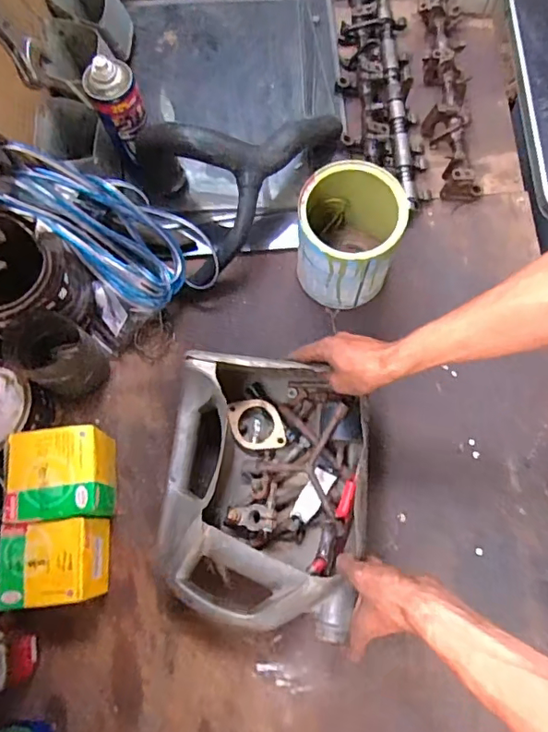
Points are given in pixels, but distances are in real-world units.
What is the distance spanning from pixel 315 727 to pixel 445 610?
0.271 meters

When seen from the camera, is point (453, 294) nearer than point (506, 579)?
No

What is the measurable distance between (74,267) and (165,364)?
0.178 metres

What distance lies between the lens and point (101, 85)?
25.78 inches

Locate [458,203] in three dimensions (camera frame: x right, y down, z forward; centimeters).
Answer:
(28.6, -25.1, 80.0)

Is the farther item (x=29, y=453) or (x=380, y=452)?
(x=380, y=452)

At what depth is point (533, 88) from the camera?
2.635ft

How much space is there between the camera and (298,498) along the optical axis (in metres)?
0.655

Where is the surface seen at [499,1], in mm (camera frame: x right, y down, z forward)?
(383, -618, 859)

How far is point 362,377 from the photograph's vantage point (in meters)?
0.570

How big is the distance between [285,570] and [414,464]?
0.740 feet

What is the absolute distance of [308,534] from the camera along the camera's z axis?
0.666 meters

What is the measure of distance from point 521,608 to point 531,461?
176 millimetres

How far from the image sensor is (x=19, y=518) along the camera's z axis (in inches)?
23.44

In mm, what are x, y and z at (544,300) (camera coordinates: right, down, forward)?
(226, -55, 434)

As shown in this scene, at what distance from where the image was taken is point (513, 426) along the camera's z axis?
2.309 ft

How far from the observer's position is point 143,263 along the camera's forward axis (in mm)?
764

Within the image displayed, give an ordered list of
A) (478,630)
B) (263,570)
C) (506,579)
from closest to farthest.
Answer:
(478,630) → (263,570) → (506,579)

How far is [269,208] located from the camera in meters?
0.800

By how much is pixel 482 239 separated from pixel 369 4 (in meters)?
0.431

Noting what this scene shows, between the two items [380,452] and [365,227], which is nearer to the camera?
[380,452]

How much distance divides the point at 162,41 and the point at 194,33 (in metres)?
0.053

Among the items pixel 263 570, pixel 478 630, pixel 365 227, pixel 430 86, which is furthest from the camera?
pixel 430 86
